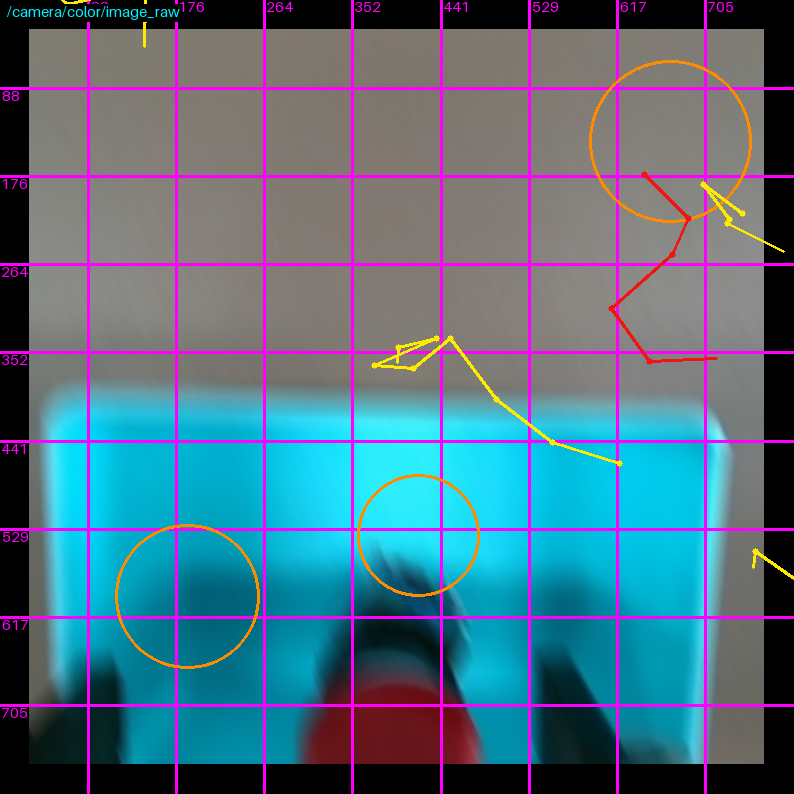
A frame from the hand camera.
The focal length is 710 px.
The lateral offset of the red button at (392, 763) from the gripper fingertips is 14 millimetres right.
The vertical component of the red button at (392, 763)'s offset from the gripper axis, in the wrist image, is 11 millimetres down.
